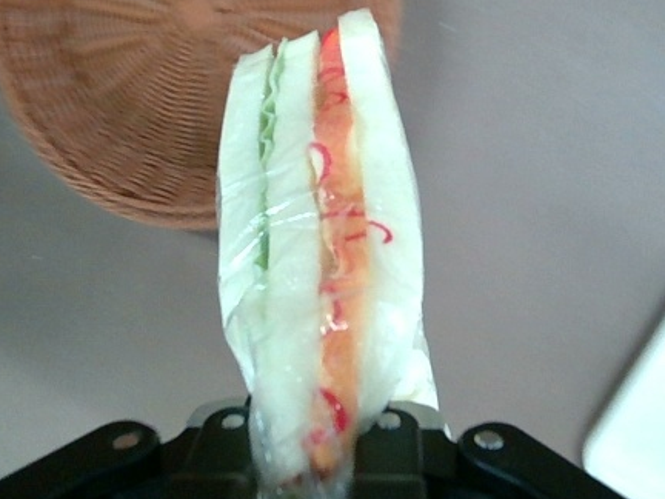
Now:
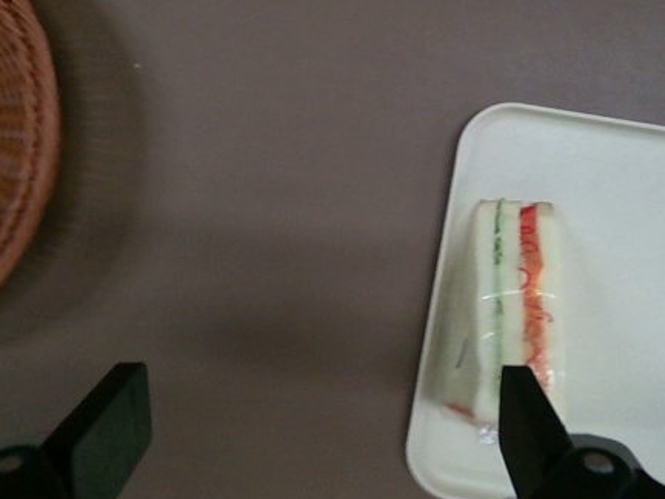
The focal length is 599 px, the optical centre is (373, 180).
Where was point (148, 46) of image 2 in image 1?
[467, 15]
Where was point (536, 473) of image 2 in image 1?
on the gripper
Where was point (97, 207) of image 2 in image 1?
hidden
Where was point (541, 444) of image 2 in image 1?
on the gripper
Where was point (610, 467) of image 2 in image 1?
on the gripper
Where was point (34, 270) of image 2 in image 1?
hidden
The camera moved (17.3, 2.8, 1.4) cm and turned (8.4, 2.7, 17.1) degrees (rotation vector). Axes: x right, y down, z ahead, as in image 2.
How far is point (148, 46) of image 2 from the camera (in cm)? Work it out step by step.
Match in image 1: (467, 15)
Lens distortion: small
Corrected for the turn = (467, 15) rotated by (-8.4, -2.7, -17.1) degrees = (398, 90)
Disparity in x = 398 − 148 = 250 px
Pixels from centre = 398 − 373 = 25 px
Depth = (focal length × move right − pixels from centre × move ahead) ÷ disparity = (599 × 17.3 − 25 × 1.4) ÷ 250 = (10362.7 − 35) ÷ 250 = 10327.7 ÷ 250 = 41.3 cm
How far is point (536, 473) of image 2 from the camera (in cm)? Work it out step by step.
Match in image 1: it moves with the camera, so can't triangulate
Estimated depth ≈ 11.5 cm
